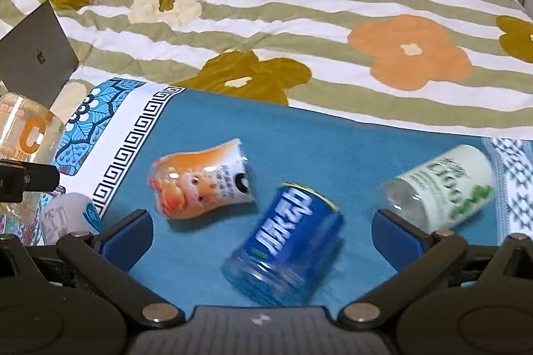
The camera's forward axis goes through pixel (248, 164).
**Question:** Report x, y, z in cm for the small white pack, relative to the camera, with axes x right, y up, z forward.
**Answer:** (-16.2, -7.3, 25.4)

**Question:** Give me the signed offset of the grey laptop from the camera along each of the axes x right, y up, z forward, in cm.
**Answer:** (-51.4, 16.0, 65.0)

